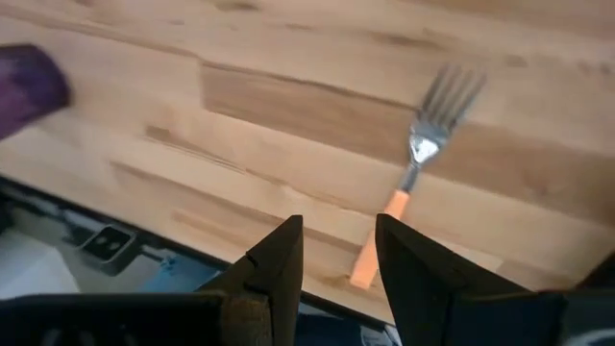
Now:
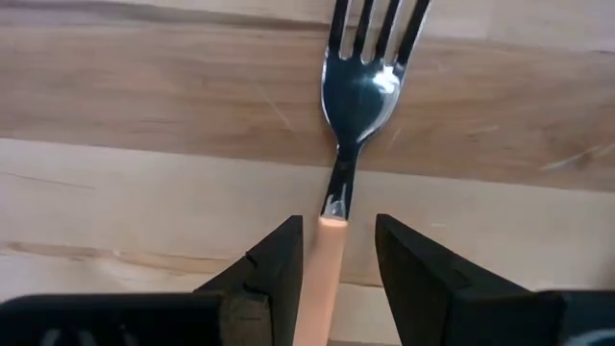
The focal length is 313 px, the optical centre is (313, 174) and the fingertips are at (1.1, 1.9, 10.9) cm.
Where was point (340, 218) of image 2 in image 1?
[406, 192]
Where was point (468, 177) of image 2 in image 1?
[477, 187]
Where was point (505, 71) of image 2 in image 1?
[506, 140]
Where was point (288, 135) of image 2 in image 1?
[389, 149]
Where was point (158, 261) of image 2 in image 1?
[313, 193]
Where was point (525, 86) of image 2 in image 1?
[514, 149]
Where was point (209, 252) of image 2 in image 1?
[339, 194]
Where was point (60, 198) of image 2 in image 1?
[276, 154]
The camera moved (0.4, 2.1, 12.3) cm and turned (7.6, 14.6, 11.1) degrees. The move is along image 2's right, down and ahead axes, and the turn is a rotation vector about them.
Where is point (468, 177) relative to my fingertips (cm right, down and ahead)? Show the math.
Same point in image 1: (477, 187)
Lens distortion: small
With the camera's turn undone = (477, 187) rotated by (-7.6, -14.6, -11.1) degrees = (390, 204)
Parallax in x = 390 − 468 = -78 px
Pixels from centre = 390 − 313 = 77 px
Depth = (focal length × move right − pixels from centre × move ahead) ÷ parallax = (313 × 0.4 − 77 × 12.3) ÷ (-78) = (125.2 − 947.1) ÷ (-78) = -821.9 ÷ (-78) = 10.5 cm
Right of the camera = (x − centre x) × depth ÷ focal length = (468 − 313) × 10.5 ÷ 313 = 5.2 cm
Down from the camera = (y − centre y) × depth ÷ focal length = (177 − 174) × 10.5 ÷ 313 = 0.1 cm
Offset = (right, down, depth) − fingertips = (5.2, 0.1, 10.5) − (1.1, 1.9, 10.9) = (4.1, -1.8, -0.4) cm
Between the fingers? maybe
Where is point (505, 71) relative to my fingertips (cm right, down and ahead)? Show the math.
Same point in image 1: (506, 140)
Lens distortion: small
With the camera's turn undone = (506, 140) rotated by (-7.6, -14.6, -11.1) degrees = (403, 158)
Parallax in x = 403 − 505 = -102 px
Pixels from centre = 403 − 313 = 90 px
Depth = (focal length × move right − pixels from centre × move ahead) ÷ parallax = (313 × 0.4 − 90 × 12.3) ÷ (-102) = (125.2 − 1107) ÷ (-102) = -981.8 ÷ (-102) = 9.6 cm
Right of the camera = (x − centre x) × depth ÷ focal length = (505 − 313) × 9.6 ÷ 313 = 5.9 cm
Down from the camera = (y − centre y) × depth ÷ focal length = (71 − 174) × 9.6 ÷ 313 = -3.2 cm
Offset = (right, down, depth) − fingertips = (5.9, -3.2, 9.6) − (1.1, 1.9, 10.9) = (4.8, -5.1, -1.3) cm
Between the fingers? no
